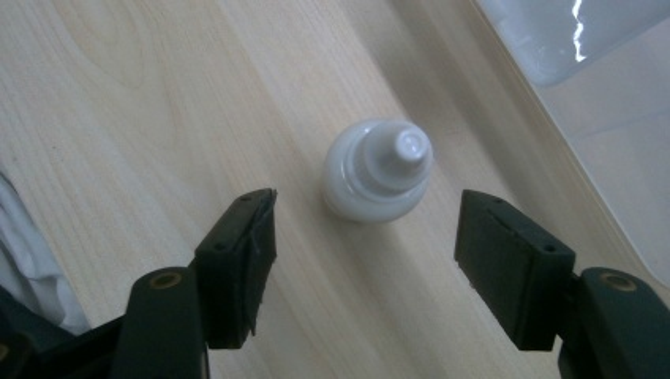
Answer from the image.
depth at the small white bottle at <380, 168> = 0.11 meters
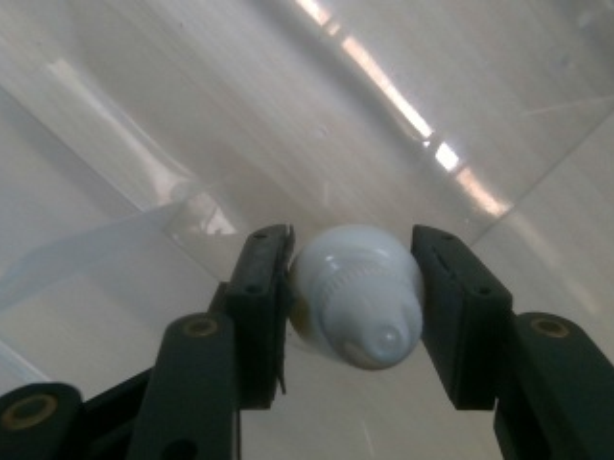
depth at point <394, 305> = 0.07 meters
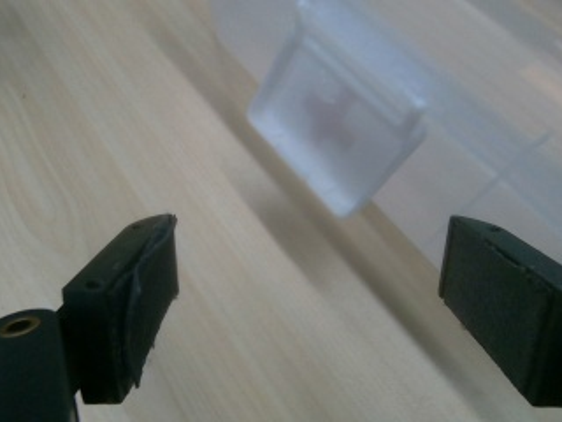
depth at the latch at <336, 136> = 0.16 meters
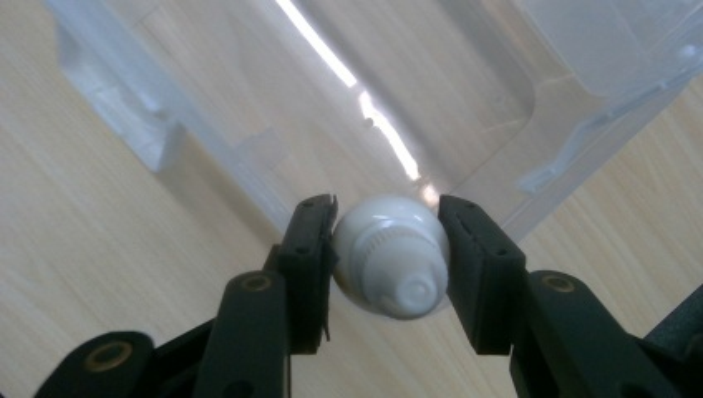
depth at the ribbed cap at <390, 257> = 0.08 meters
